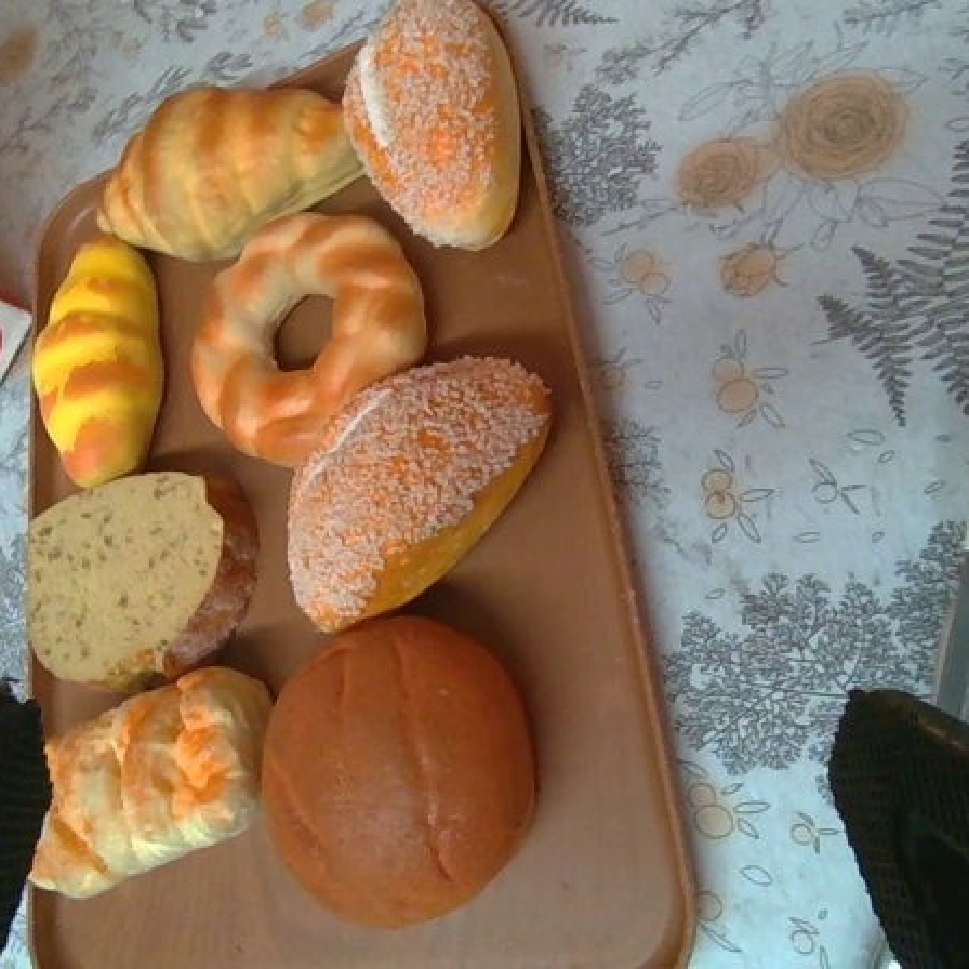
### Which direction, right or left, gets the glazed loaf at [154, 779] over to the round bun at [399, 764]?
A: left
B: right
B: right

### which way should the gripper go, right or left, to give the bread slice at [130, 576] more room?
A: left
B: right
B: right

### Is the bread slice at [130, 576] down or up from the round bun at [399, 764], going by the image?
A: down
B: up
B: up

### Which direction on screen, down or up, brings the glazed loaf at [154, 779] to the bread slice at [130, 576]?
A: down
B: up
B: up

